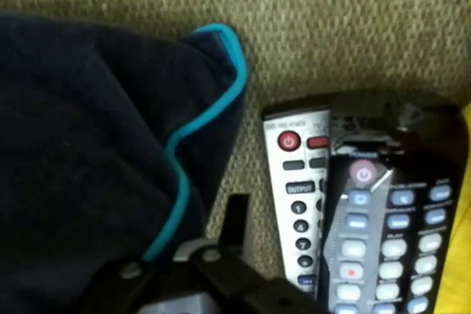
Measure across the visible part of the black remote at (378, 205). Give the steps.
Physical size ≈ 4.4 cm
Endpoints: (324, 202), (454, 211)
Apparent size = √((454 - 324)² + (211 - 202)²) = 130 px
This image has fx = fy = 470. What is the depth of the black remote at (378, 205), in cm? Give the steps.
Distance from the camera = focal length × physical size / apparent size = 470 × 4.4 / 130 = 15.9 cm
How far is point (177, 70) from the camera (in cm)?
15.1
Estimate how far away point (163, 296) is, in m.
0.112
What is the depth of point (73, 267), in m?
0.101
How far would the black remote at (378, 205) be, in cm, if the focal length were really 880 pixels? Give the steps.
Distance from the camera = focal length × physical size / apparent size = 880 × 4.4 / 130 = 29.8 cm
